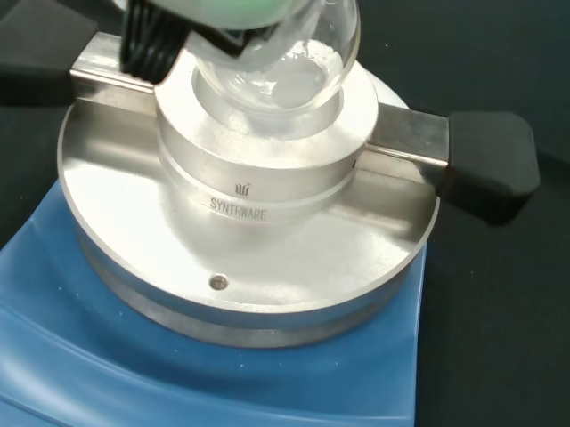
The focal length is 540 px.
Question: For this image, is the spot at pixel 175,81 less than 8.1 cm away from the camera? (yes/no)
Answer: No

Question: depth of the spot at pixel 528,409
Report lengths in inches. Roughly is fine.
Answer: The spot at pixel 528,409 lies at roughly 10 in from the camera.

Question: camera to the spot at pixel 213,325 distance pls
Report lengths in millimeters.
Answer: The estimated depth of the spot at pixel 213,325 from the camera is 183 mm.

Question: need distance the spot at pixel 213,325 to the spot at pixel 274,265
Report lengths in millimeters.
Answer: From the spot at pixel 213,325 to the spot at pixel 274,265 it is 30 mm.

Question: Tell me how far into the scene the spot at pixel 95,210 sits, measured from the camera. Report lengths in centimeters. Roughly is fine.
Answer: Relative to the camera, the spot at pixel 95,210 sits at a depth of 18 cm.

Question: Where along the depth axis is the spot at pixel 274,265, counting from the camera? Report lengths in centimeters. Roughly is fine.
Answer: The distance between the lens and the spot at pixel 274,265 is 18 cm.

